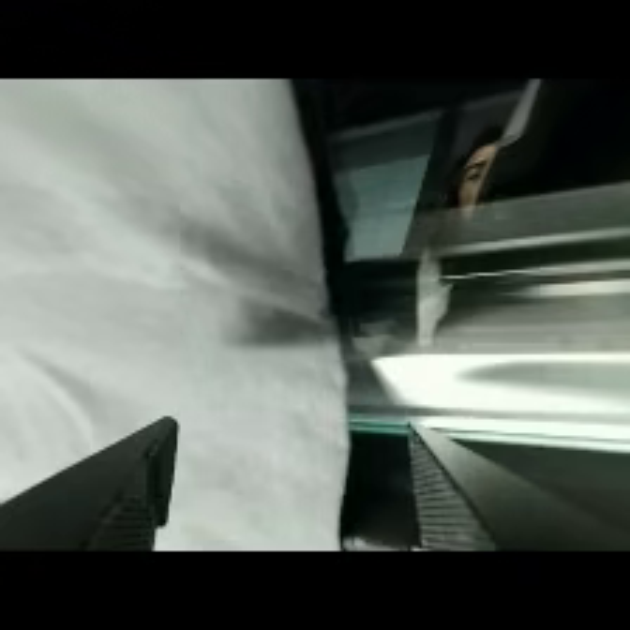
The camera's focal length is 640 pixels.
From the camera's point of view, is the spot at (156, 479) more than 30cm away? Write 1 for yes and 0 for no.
0
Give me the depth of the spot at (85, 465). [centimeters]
about 13.0cm
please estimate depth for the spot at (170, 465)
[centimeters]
about 16.0cm
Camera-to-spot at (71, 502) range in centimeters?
about 11.3cm
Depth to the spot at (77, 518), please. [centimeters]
about 10.9cm
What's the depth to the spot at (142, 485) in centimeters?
about 13.8cm
